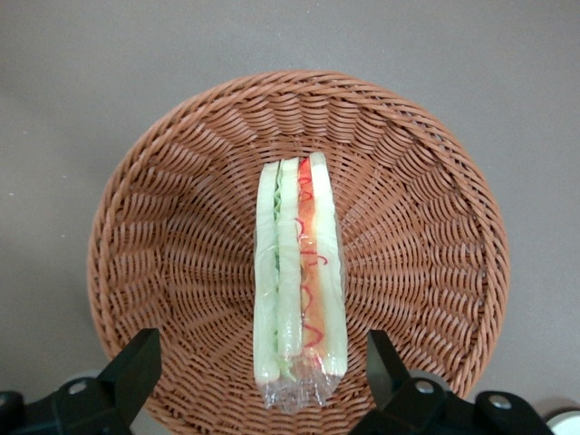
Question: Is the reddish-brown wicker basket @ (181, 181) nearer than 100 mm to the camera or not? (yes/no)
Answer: No.

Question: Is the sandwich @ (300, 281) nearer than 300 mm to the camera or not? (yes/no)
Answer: Yes.

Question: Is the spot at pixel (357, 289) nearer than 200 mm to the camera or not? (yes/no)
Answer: No.

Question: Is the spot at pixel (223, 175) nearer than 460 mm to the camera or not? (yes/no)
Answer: Yes.

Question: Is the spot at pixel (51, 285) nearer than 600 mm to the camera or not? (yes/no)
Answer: Yes.

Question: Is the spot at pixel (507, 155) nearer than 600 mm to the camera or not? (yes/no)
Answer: Yes.

